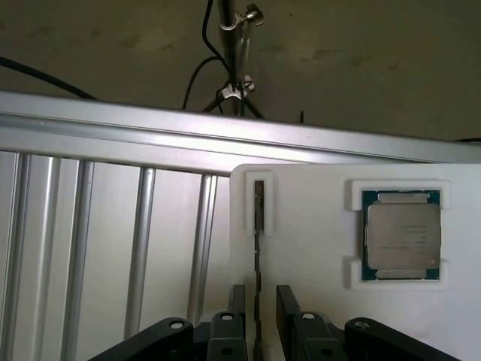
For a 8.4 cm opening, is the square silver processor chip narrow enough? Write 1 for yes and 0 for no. 1
